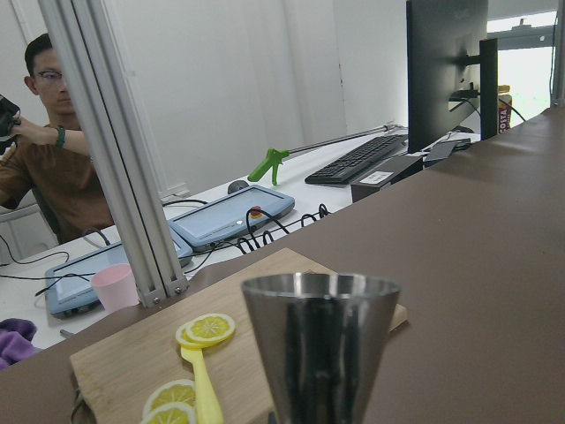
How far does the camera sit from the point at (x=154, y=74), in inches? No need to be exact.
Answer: Approx. 95 in
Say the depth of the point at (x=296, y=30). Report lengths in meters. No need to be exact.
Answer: Approx. 2.47 m
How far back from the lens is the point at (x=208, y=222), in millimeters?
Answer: Approx. 1060 mm
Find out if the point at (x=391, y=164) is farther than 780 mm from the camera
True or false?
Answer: True
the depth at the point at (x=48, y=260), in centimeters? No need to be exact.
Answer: Approx. 109 cm
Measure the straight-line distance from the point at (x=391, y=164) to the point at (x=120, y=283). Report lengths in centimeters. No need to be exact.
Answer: Approx. 73 cm
